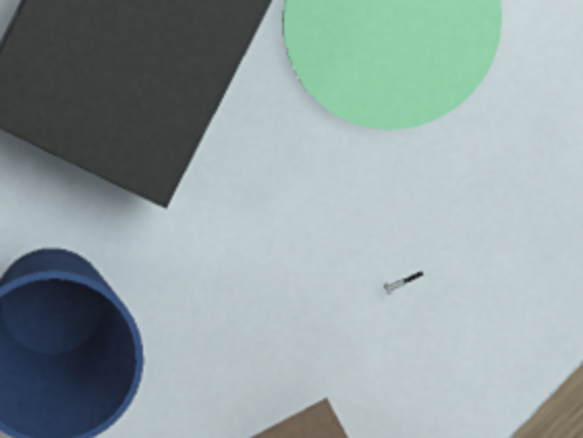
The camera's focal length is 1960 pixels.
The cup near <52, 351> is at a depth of 885 mm.
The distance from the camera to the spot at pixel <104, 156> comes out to 825 mm.
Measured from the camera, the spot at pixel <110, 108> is 821 mm away.
